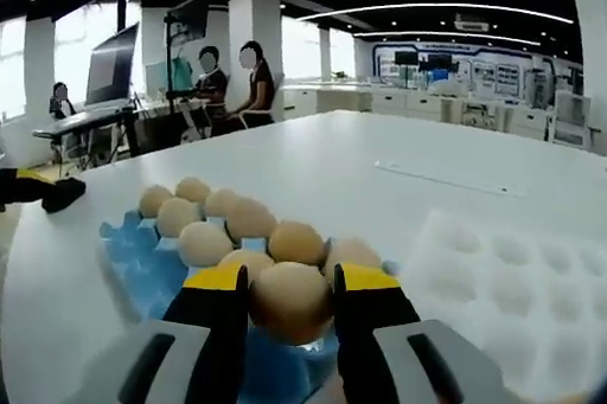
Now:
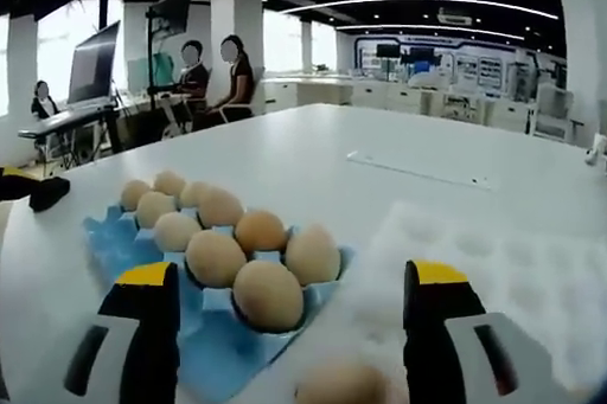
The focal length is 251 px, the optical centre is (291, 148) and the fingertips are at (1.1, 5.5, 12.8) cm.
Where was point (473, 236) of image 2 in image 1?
[509, 244]
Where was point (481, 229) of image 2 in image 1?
[516, 237]
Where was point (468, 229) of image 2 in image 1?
[504, 237]
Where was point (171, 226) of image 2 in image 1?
[196, 237]
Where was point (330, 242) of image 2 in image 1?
[372, 257]
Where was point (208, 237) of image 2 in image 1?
[239, 251]
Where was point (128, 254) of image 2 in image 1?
[148, 264]
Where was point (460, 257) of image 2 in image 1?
[499, 267]
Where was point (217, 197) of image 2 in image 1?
[245, 206]
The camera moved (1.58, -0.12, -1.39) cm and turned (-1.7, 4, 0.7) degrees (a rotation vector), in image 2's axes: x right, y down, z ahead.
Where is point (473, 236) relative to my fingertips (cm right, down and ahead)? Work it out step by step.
In image 1: (509, 244)
Lens distortion: too large to triangulate
Depth: about 17.3 cm
Right of the camera: about 16.6 cm
Down from the camera: about 8.0 cm
Offset = (right, down, depth) - fingertips = (16.6, 8.0, 17.3) - (1.1, 5.5, 12.8) = (15.5, 2.5, 4.5) cm
Would the fingertips close on that exact spot? no
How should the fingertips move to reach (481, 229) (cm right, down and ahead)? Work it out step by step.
In image 1: (516, 237)
Lens distortion: too large to triangulate
Depth: about 17.9 cm
Right of the camera: about 18.2 cm
Down from the camera: about 7.7 cm
Offset = (right, down, depth) - fingertips = (18.2, 7.7, 17.9) - (1.1, 5.5, 12.8) = (17.1, 2.2, 5.1) cm
Would the fingertips close on that exact spot? no
